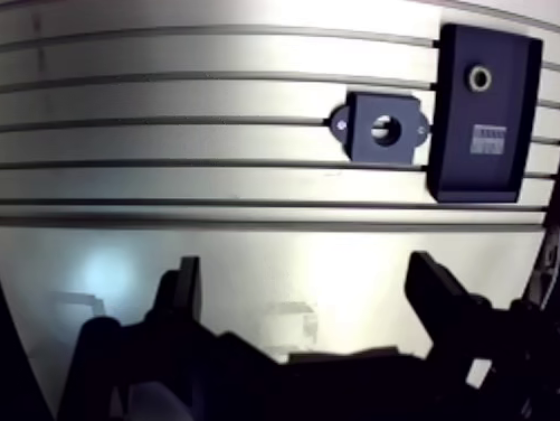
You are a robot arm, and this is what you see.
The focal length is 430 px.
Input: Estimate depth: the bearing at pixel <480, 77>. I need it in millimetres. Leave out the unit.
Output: 450
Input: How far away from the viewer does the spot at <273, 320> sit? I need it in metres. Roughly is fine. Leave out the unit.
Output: 0.58
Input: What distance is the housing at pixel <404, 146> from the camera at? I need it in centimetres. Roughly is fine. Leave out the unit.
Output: 46
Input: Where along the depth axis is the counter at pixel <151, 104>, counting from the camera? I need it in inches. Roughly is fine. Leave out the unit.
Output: 18
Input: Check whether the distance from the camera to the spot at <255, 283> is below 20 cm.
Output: no
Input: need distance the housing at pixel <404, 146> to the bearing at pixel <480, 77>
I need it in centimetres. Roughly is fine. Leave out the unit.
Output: 13
